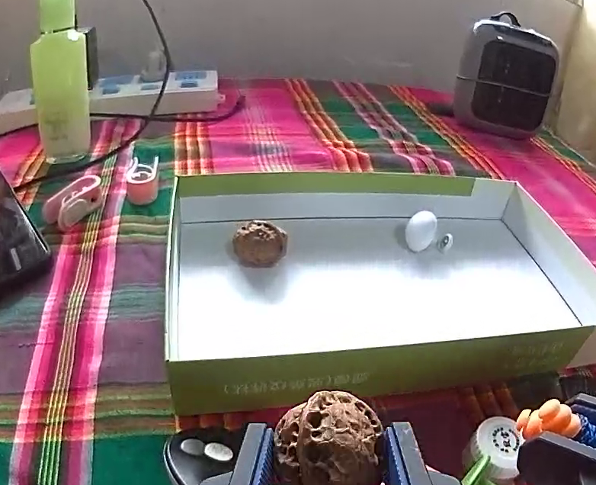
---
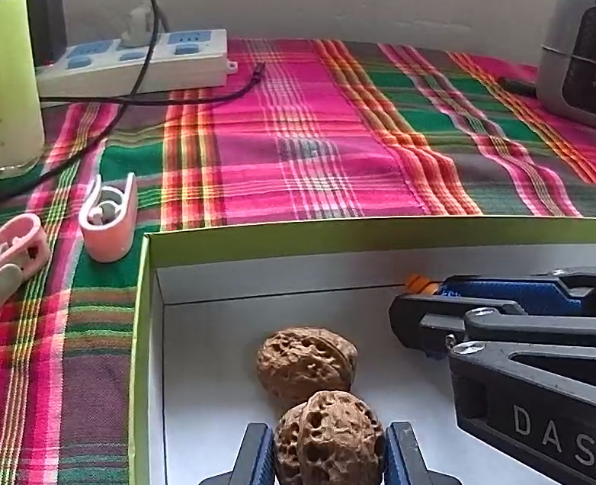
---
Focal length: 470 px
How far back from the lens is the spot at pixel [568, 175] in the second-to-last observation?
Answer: Roughly 454 mm
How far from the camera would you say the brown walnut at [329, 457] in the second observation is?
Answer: Roughly 99 mm
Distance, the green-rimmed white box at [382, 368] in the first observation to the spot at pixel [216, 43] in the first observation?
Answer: Roughly 560 mm
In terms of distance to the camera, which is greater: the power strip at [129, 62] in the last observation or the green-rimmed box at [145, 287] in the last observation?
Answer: The power strip
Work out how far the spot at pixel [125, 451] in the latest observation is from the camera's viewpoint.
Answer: Roughly 128 mm
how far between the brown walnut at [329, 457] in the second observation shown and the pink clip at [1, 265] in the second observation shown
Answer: Roughly 150 mm
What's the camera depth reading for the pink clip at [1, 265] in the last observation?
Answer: Roughly 164 mm
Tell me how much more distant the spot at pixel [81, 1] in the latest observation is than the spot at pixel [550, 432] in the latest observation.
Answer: Roughly 359 mm
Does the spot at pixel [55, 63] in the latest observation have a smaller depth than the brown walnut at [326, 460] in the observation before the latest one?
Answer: Nope
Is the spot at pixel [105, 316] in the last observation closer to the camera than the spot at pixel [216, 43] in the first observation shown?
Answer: Yep
